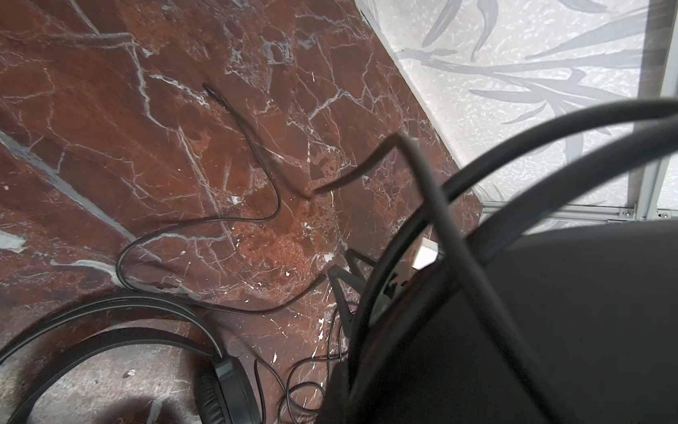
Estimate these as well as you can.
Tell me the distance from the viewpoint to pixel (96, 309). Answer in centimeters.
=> 25.7 cm
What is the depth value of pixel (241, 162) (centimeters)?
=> 35.1 cm
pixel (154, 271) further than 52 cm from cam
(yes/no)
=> No
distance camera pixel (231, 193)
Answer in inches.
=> 13.6 in
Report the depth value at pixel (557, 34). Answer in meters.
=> 0.414 m
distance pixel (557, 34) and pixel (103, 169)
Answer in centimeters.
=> 62.1 cm
